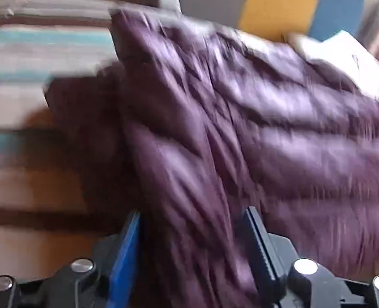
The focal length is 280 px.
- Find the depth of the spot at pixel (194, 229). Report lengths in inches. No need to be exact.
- About 5 inches.
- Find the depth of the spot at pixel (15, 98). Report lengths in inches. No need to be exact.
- About 9 inches.
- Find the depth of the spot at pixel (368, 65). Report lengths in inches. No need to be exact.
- About 39 inches.
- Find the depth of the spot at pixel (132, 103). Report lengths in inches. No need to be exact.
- About 6 inches.
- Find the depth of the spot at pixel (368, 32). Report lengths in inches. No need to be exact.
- About 59 inches.
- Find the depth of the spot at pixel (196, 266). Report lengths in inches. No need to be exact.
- About 5 inches.
